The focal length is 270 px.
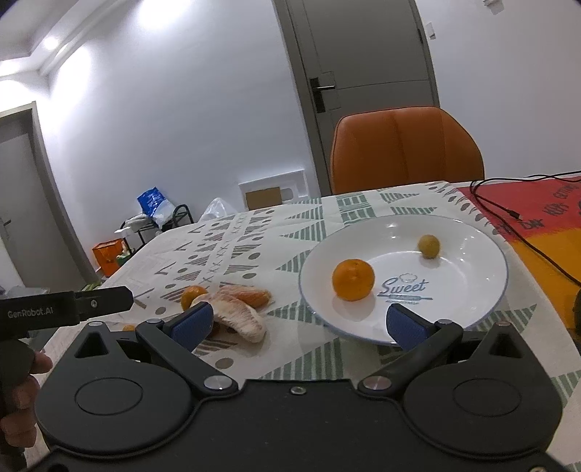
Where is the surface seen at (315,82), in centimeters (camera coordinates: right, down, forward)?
(10.5, -98.2, 148.9)

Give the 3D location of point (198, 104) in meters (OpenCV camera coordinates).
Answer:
(-0.694, -0.939, 1.615)

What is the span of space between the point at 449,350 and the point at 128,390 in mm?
90

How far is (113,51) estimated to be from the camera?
4.584 ft

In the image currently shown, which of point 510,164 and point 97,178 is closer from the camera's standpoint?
point 510,164

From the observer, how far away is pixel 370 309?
24.8cm

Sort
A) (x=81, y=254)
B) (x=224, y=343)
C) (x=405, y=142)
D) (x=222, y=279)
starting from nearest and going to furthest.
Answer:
(x=224, y=343) → (x=222, y=279) → (x=405, y=142) → (x=81, y=254)

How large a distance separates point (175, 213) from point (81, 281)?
1579mm

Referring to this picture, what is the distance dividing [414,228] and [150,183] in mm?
2134

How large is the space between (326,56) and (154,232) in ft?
5.969

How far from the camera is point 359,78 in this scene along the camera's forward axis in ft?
4.728

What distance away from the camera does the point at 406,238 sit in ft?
1.041

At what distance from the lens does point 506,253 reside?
237mm

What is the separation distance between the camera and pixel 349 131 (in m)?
0.730

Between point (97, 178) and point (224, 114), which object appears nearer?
point (224, 114)

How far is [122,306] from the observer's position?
18.7 cm

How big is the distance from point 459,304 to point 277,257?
0.800ft

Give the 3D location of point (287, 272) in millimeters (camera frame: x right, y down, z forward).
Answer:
(-14, 41, 345)

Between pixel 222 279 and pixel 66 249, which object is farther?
pixel 66 249

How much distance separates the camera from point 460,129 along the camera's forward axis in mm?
671

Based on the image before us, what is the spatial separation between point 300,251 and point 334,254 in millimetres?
77

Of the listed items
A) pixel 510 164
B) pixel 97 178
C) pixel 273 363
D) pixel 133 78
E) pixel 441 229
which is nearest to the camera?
pixel 273 363

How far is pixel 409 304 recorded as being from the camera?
24.1cm
